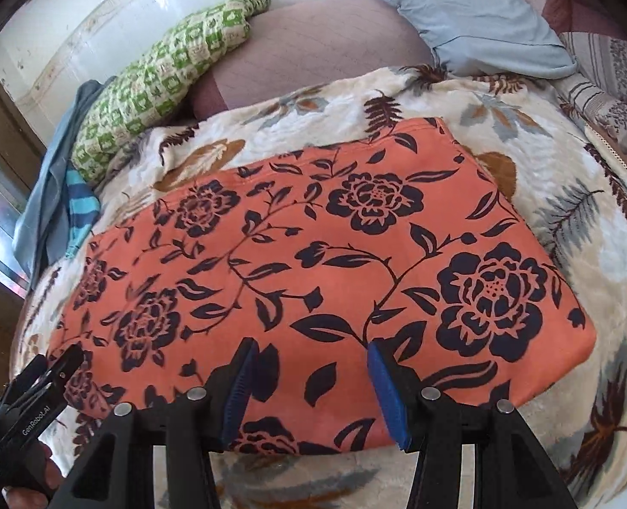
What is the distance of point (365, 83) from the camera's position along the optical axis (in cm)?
36.5

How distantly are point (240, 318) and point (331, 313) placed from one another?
2.37 inches

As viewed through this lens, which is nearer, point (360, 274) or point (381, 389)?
point (381, 389)

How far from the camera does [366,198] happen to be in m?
0.208

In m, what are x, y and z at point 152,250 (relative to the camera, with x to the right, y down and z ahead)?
(-0.162, -0.006, 0.229)

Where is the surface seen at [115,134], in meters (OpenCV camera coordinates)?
(-0.418, -0.266, 0.397)

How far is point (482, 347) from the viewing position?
110 millimetres

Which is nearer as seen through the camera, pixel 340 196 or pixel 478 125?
pixel 340 196

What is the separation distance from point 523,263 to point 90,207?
674 mm

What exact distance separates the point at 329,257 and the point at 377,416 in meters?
0.106

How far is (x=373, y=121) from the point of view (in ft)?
1.028

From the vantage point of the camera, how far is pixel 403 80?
0.321 m

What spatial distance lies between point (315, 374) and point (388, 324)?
4.9 cm

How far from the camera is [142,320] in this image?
0.593ft

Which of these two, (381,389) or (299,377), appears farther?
(299,377)

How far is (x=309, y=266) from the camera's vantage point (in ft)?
0.584

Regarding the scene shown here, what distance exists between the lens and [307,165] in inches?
10.10
